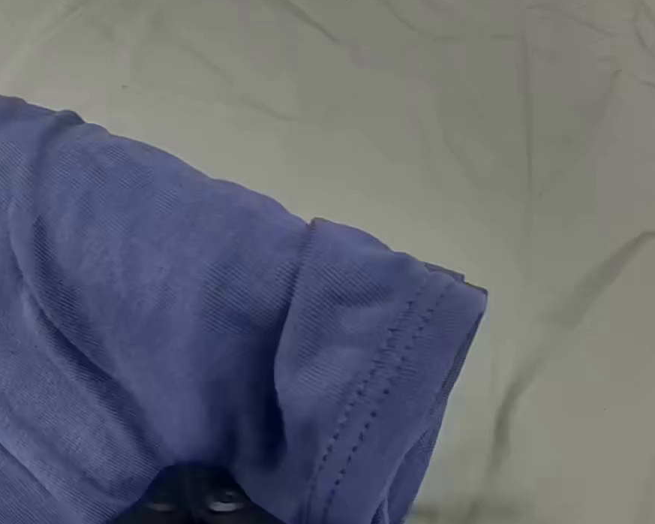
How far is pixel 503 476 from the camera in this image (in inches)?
4.36

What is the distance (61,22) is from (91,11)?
0.016m

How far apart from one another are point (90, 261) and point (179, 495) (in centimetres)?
6.4

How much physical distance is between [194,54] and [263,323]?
11.3cm

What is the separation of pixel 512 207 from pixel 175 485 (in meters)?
0.134

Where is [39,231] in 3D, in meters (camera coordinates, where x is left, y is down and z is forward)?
(0.078, -0.010, 0.098)

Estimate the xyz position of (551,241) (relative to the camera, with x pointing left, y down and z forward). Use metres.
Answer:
(-0.080, -0.008, 0.140)

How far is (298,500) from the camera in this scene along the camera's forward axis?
0.096 meters

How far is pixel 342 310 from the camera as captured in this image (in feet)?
0.341

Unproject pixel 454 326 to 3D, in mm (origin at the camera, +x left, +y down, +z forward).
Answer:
(-32, 15, 104)

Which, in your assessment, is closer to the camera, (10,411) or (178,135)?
(10,411)

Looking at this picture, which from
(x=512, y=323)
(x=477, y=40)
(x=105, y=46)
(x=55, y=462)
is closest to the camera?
(x=55, y=462)

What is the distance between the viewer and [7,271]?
96 millimetres

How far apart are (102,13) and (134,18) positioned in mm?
19

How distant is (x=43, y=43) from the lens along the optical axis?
148 mm

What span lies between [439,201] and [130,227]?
96 mm

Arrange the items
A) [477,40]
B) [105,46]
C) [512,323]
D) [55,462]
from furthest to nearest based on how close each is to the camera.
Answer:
1. [477,40]
2. [105,46]
3. [512,323]
4. [55,462]

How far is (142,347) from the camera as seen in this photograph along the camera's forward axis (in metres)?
0.100

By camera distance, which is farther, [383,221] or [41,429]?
[383,221]

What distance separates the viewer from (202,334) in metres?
0.101

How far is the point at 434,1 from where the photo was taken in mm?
180

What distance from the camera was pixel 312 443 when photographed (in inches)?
3.82

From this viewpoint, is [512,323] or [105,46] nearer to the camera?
[512,323]
